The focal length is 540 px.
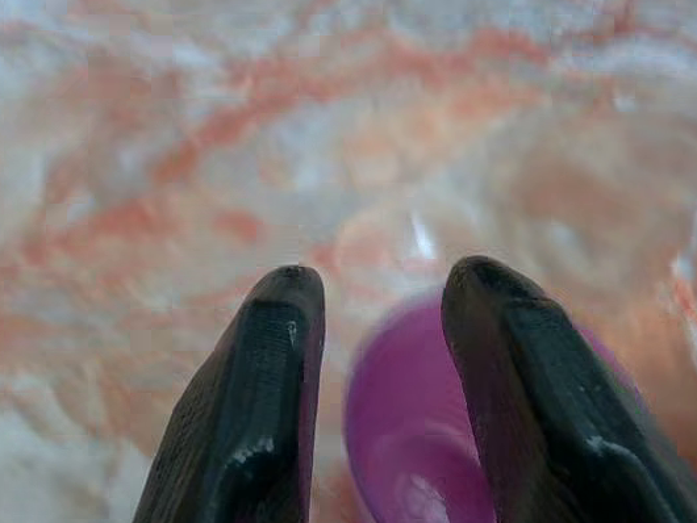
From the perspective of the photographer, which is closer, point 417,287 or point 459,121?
point 417,287

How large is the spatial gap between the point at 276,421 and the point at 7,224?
25.1 centimetres

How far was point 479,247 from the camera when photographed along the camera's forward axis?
0.885ft

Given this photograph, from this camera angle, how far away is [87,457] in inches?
7.53

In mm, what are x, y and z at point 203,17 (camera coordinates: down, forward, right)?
(-180, 382, -107)

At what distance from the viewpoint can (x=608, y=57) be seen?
403mm

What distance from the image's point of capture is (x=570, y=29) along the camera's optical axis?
42.5cm

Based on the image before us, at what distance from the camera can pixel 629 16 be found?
453 mm

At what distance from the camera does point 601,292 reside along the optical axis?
0.853 feet

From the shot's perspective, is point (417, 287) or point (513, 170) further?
point (513, 170)

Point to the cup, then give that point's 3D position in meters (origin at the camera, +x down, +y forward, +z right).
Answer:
(420, 484), at (0.073, 0.175, 0.023)

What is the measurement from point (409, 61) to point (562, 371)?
345 millimetres

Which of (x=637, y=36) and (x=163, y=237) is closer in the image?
(x=163, y=237)

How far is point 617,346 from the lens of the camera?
242 mm

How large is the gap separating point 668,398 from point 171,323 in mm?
217

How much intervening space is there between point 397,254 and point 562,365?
0.651ft

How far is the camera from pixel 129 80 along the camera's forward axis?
1.078ft

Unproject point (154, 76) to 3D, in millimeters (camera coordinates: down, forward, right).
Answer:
(-119, 334, -125)
